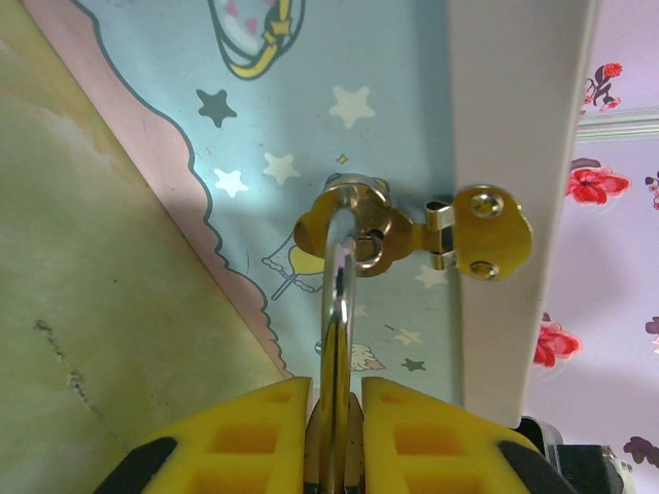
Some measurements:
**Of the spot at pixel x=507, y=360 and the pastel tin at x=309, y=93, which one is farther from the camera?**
The spot at pixel x=507, y=360.

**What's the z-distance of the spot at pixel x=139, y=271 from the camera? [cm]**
8.1 centimeters.

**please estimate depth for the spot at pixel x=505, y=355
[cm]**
10.1 centimeters.

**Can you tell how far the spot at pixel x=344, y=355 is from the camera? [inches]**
2.7 inches.

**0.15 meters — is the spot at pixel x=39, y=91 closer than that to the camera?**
Yes.

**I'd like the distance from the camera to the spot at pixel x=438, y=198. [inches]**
2.7 inches.

